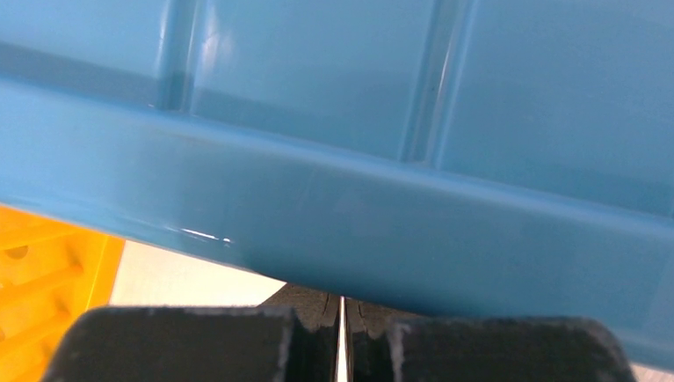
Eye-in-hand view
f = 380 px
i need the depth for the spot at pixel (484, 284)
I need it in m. Its depth is about 0.076 meters.
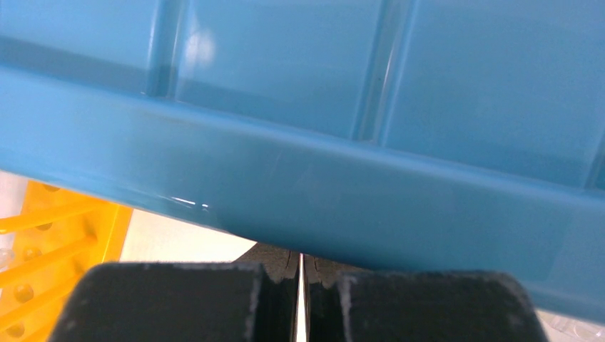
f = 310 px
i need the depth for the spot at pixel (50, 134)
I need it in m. Its depth is about 0.083 meters.
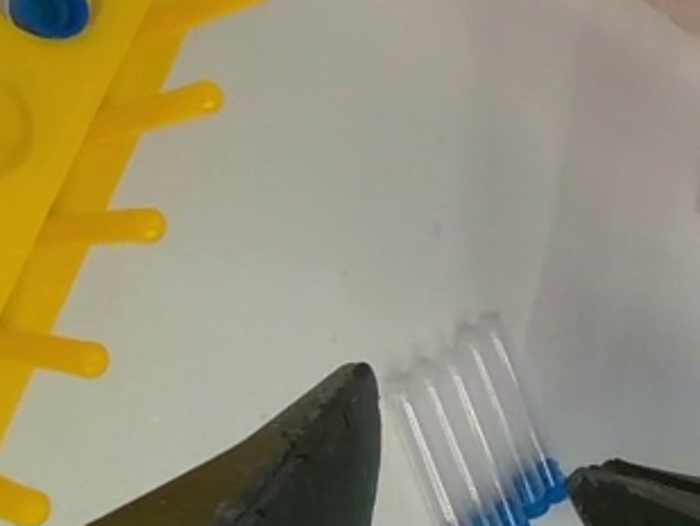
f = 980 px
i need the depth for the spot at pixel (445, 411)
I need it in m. Its depth is about 0.382 meters.
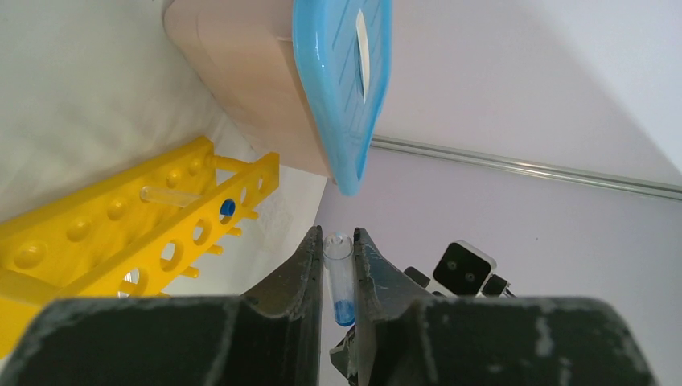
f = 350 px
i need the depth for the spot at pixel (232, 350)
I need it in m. Its depth is about 0.034 meters.
